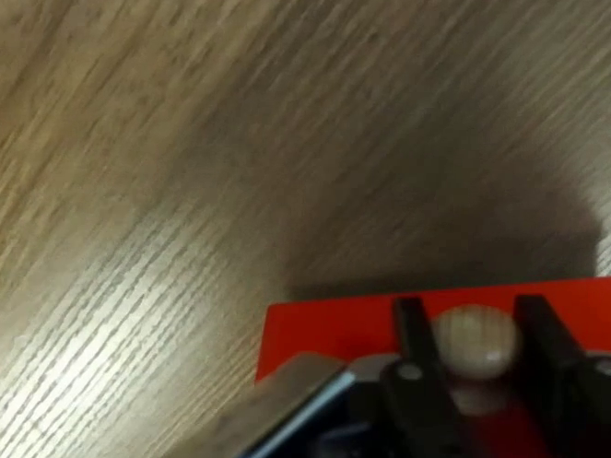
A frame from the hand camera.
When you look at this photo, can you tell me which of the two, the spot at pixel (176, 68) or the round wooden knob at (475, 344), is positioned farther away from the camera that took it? The spot at pixel (176, 68).
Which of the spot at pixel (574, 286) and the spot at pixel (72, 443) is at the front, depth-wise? The spot at pixel (574, 286).
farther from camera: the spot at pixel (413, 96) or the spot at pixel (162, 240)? The spot at pixel (162, 240).
